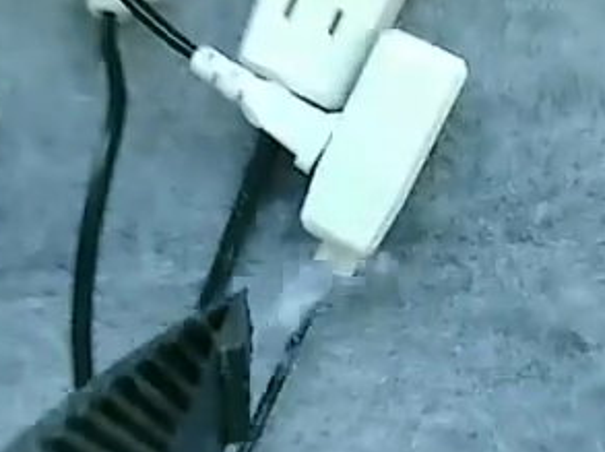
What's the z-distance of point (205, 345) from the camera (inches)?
4.6 inches or so.
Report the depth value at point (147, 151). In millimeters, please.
Maybe 240 millimeters.
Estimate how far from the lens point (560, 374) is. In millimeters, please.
The camera is 213 millimeters from point (560, 374).
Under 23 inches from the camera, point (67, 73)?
yes
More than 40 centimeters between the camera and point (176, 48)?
no
